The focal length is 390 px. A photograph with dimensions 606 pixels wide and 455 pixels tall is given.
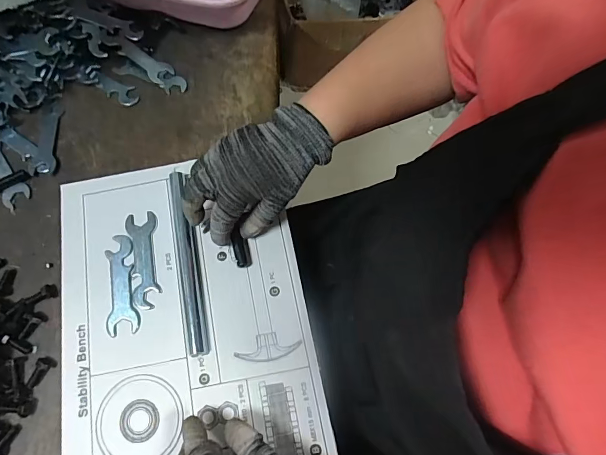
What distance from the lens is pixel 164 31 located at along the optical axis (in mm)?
447

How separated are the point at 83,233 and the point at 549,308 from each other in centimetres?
37.7

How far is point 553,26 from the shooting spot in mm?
191

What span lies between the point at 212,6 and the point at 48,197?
0.864 feet

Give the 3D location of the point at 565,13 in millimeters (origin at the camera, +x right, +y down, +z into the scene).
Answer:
(119, -98, 188)

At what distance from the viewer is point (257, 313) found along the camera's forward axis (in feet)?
1.142

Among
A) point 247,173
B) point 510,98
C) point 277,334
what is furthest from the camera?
point 277,334

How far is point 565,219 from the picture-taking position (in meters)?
0.176

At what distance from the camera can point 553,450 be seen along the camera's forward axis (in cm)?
17.3

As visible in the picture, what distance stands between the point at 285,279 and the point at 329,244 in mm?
102

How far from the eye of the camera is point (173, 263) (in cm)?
35.9

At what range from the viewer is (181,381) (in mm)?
327

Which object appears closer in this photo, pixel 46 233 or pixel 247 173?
pixel 247 173

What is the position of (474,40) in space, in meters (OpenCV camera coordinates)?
(0.124, -0.137, 0.294)

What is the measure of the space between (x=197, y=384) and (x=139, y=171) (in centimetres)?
21.6

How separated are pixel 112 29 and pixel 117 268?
0.942 ft

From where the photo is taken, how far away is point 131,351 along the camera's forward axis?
1.095 ft

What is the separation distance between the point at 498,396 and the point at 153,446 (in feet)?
0.877

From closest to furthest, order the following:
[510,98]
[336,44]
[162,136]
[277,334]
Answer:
[510,98]
[277,334]
[162,136]
[336,44]

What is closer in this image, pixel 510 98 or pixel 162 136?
pixel 510 98

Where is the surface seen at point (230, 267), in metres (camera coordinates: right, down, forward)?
(-0.069, 0.038, 0.360)

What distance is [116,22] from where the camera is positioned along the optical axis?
0.439 meters

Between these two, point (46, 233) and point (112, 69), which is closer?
point (46, 233)
